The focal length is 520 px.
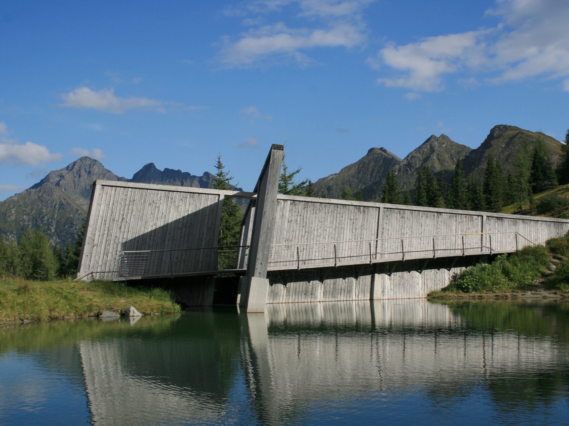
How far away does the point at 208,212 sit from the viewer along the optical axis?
20.5 meters

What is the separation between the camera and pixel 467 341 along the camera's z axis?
1096 cm

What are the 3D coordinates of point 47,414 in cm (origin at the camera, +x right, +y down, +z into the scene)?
(-299, 255, 662)

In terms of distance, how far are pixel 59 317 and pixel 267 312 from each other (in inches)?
261

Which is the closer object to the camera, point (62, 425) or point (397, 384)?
point (62, 425)

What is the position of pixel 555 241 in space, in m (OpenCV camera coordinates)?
(13.78, 1.43, 25.90)

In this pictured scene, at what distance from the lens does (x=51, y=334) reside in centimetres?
1316

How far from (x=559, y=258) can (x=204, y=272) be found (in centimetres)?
1675

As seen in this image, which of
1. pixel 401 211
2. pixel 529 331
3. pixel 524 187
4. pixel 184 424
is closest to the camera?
pixel 184 424

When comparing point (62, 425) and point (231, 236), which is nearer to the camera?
point (62, 425)

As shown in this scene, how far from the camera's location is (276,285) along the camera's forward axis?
21.0 meters

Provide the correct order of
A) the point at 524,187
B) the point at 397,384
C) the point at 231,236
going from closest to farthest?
the point at 397,384, the point at 231,236, the point at 524,187

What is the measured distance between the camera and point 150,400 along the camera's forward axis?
7.04 meters

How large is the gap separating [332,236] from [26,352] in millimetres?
13122

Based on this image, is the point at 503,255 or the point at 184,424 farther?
the point at 503,255

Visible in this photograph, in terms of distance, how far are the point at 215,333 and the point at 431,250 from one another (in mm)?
12978

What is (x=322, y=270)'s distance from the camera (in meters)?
21.7

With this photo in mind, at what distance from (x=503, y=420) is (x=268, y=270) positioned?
1488cm

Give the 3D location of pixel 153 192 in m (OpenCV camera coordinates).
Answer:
(-4.86, -0.76, 19.56)

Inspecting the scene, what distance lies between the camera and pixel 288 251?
2047 cm

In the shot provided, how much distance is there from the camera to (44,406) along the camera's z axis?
6.98 m

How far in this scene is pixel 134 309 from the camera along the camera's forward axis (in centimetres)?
1735

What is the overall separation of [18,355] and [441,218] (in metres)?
18.5
